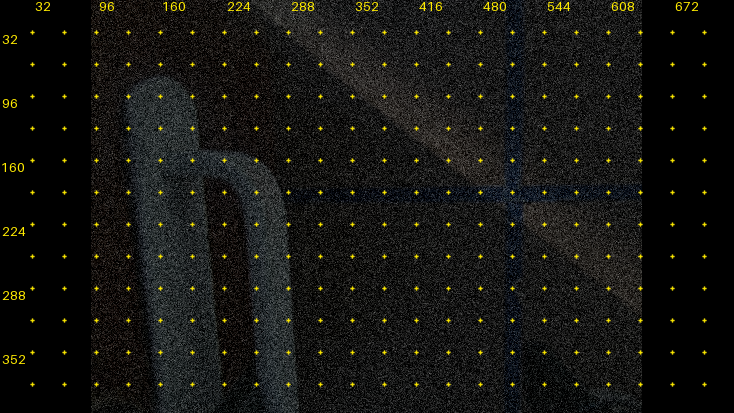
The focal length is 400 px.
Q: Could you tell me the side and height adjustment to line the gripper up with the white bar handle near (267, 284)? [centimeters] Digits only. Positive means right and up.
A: [-4, +4]
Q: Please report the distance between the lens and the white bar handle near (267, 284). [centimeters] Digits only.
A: 12
